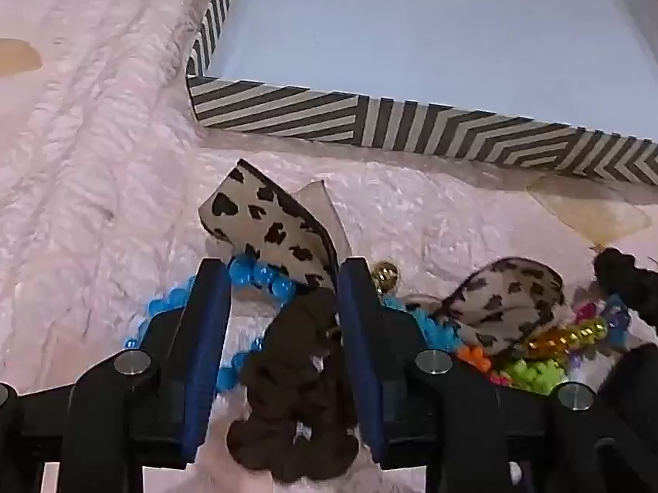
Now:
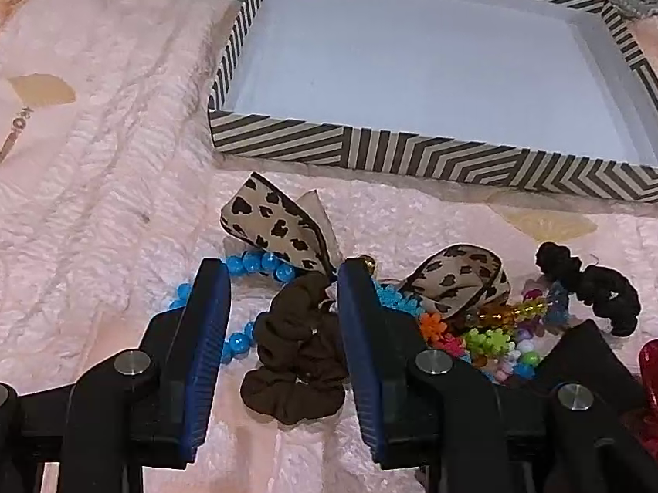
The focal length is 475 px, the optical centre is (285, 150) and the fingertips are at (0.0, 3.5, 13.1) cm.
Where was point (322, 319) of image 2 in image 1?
[329, 349]
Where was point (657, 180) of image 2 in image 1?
out of view
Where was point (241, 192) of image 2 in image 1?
[224, 186]
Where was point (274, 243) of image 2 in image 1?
[268, 252]
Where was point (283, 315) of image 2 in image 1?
[278, 356]
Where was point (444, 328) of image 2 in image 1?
[488, 365]
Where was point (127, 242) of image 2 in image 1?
[86, 247]
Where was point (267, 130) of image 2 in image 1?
[262, 100]
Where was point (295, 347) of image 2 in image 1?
[294, 392]
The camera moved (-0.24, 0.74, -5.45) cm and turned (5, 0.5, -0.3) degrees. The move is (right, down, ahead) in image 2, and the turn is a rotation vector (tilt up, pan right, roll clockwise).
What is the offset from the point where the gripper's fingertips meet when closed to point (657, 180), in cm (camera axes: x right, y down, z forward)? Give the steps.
In image 1: out of view, so can't triangulate
Estimated depth ≈ 23.3 cm
Right of the camera ≈ 23.6 cm
Down from the camera ≈ 2.0 cm
Offset = (right, down, depth) - fingertips = (23.6, 2.0, 23.3) - (0.0, 3.5, 13.1) = (23.6, -1.5, 10.2) cm
Between the fingers? no
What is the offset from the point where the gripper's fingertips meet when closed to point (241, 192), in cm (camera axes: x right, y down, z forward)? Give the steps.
In image 1: (224, 186)
Lens distortion: small
With the camera's turn undone = (224, 186) rotated by (-5, -0.5, 0.3) degrees = (219, 228)
Disparity in y = 228 - 192 = 36 px
Pixels from centre = 228 - 150 = 78 px
Depth = (focal length · move down - pixels from centre · move ahead) / disparity = (475 · 0.74 - 78 · (-5.45)) / 36 = (351.5 - (-425.1)) / 36 = 776.6 / 36 = 21.6 cm
Right of the camera = (x - centre x) · depth / focal length = (241 - 285) · 21.6 / 475 = -2.0 cm
Down from the camera = (y - centre y) · depth / focal length = (192 - 150) · 21.6 / 475 = 1.9 cm
Offset = (right, down, depth) - fingertips = (-2.0, 1.9, 21.6) - (0.0, 3.5, 13.1) = (-2.0, -1.6, 8.5) cm
Between the fingers? no
